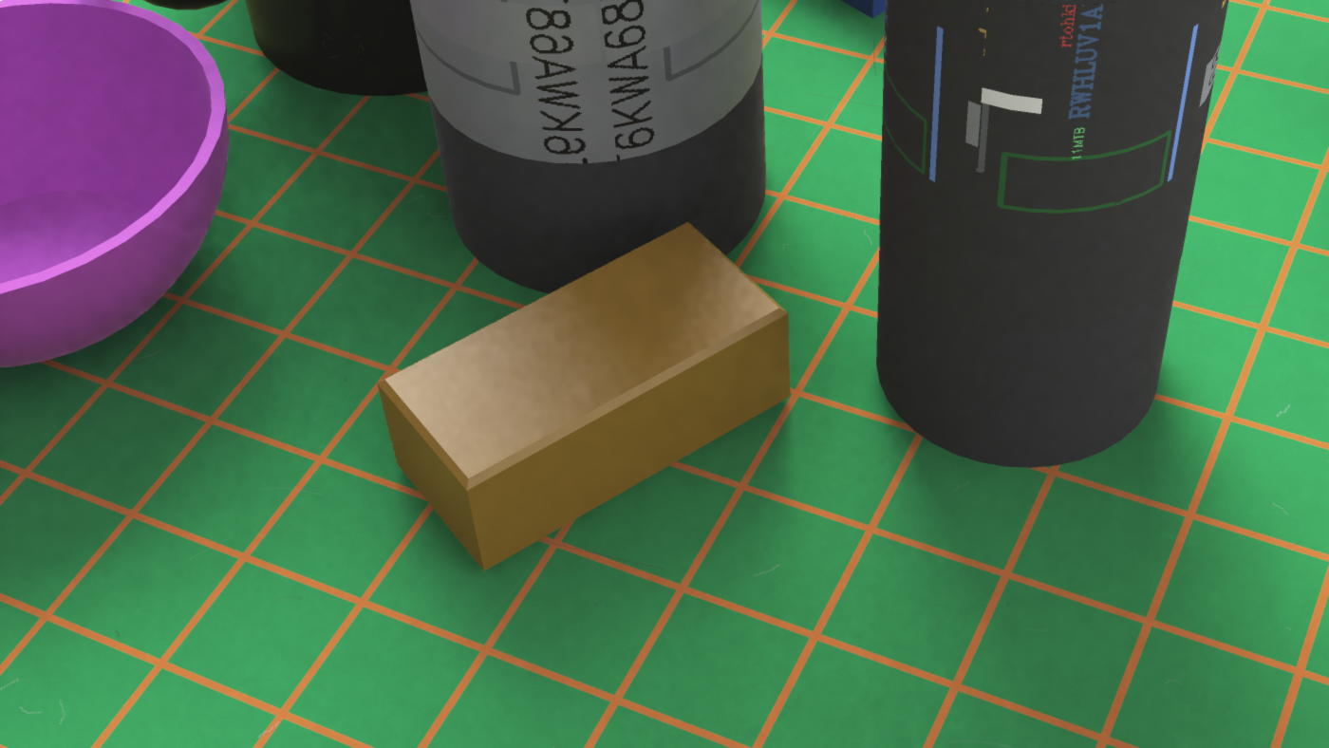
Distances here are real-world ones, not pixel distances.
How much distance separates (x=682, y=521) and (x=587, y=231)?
72mm

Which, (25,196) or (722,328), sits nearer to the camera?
(722,328)

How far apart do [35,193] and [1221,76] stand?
0.957 ft

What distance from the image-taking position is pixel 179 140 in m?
0.45

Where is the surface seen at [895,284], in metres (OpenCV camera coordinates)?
(0.046, -0.018, 0.382)

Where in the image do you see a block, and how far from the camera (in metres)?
[587,392], 0.378 metres

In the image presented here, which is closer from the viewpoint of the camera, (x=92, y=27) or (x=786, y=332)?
(x=786, y=332)

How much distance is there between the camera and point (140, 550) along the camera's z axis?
1.290 ft

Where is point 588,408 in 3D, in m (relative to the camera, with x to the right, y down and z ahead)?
(-0.015, 0.007, 0.375)

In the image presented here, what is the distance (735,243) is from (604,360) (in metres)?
0.07

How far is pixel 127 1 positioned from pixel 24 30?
74 millimetres

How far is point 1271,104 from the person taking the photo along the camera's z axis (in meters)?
0.47

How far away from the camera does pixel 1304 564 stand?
373 millimetres

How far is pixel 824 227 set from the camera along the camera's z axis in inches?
17.60

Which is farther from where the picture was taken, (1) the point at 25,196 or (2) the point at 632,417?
(1) the point at 25,196

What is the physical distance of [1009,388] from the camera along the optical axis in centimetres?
37.7

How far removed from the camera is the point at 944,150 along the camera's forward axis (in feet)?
1.13

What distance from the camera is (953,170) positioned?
345 millimetres
